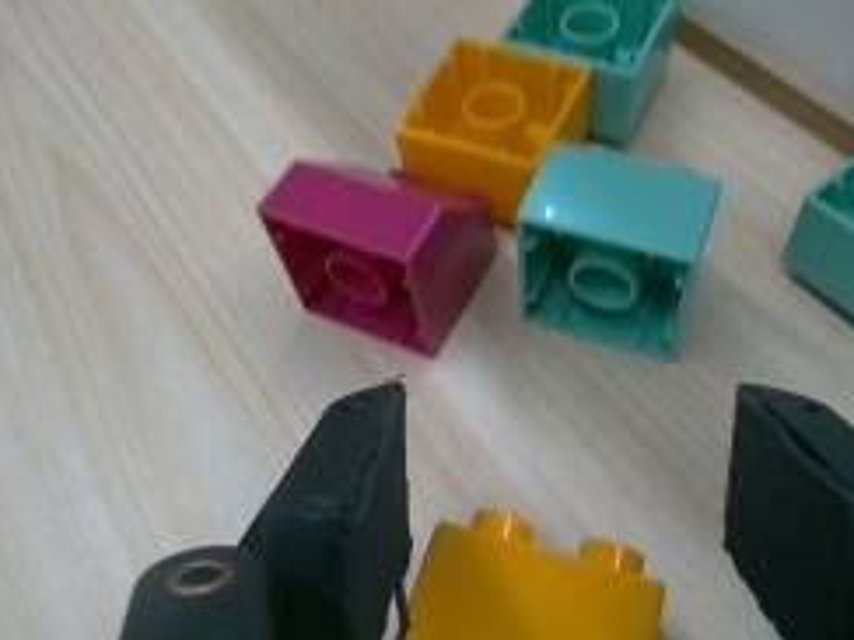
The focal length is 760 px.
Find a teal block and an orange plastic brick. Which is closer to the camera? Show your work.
Teal block: pixel (614, 208), depth ~ 12.9 cm
Orange plastic brick: pixel (533, 638), depth ~ 9.4 cm
Depths: 9.4 < 12.9
Answer: orange plastic brick
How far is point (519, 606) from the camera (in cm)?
9.6
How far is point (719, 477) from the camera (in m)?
0.14
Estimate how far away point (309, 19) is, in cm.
21.0
